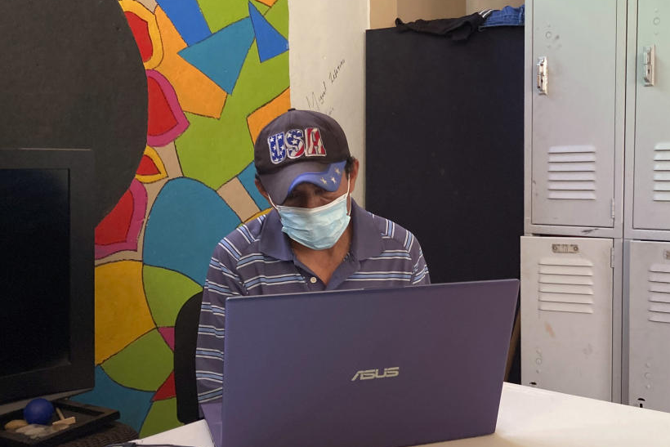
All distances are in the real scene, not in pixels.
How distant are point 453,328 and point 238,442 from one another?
1.14ft

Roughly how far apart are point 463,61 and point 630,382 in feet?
4.67

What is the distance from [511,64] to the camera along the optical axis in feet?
9.54

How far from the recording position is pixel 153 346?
2.31 metres

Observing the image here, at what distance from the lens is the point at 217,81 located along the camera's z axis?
256 cm

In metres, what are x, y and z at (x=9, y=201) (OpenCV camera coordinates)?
(-0.67, -0.05, 1.51)

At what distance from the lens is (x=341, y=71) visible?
3197 millimetres

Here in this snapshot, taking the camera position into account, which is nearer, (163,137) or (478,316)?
(478,316)

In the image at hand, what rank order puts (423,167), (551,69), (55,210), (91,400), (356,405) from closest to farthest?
(356,405)
(55,210)
(91,400)
(551,69)
(423,167)

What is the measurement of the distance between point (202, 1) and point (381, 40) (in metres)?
1.02

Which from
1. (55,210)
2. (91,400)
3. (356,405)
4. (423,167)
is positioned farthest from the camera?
(423,167)

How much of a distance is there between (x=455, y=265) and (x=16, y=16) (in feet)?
6.22

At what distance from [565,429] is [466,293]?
0.37 m

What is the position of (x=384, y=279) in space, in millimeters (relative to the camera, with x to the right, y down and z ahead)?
(118, 132, 1729)

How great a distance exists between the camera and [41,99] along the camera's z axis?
1.99 metres

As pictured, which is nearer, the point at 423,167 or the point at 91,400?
the point at 91,400

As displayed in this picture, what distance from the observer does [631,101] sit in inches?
97.1

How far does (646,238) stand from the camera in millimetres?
2456

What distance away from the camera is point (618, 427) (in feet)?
4.10

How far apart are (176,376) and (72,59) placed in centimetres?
99

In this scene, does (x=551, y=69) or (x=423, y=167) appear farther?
(x=423, y=167)

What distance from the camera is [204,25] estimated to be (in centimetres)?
250

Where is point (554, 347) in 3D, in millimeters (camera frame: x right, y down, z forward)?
(805, 456, 2645)
